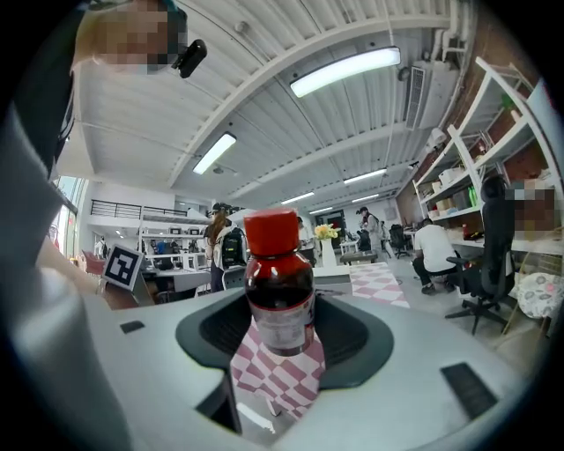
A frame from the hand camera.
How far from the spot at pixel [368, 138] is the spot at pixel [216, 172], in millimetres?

3188mm

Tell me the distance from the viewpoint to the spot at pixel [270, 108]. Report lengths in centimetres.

165cm

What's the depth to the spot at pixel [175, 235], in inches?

103in

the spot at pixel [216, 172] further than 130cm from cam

Yes

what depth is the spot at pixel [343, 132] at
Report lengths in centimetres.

224cm

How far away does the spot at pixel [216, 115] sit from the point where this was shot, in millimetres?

1422mm

